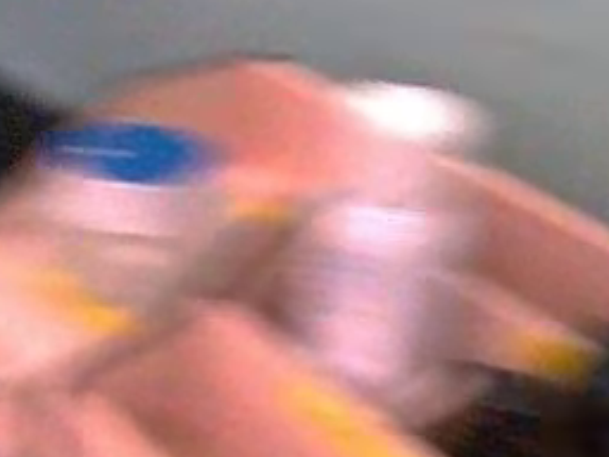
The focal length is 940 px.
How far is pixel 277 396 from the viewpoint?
31.4 cm

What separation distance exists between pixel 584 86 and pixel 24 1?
440mm

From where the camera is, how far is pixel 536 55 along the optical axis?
437 mm

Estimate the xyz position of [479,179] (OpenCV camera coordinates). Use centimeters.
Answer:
(7.0, -1.9, 36.9)

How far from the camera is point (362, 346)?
297mm

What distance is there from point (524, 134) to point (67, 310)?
0.232m

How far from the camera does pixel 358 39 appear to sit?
1.663 ft

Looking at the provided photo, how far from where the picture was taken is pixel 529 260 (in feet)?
1.182

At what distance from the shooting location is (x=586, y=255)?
0.338 m

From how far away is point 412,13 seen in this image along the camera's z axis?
1.565 ft

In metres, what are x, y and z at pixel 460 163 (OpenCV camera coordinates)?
(0.063, -0.026, 0.377)

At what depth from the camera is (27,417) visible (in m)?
0.336

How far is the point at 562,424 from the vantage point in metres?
0.249

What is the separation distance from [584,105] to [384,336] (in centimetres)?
19.4

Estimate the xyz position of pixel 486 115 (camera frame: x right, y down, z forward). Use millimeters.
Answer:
(92, -56, 468)
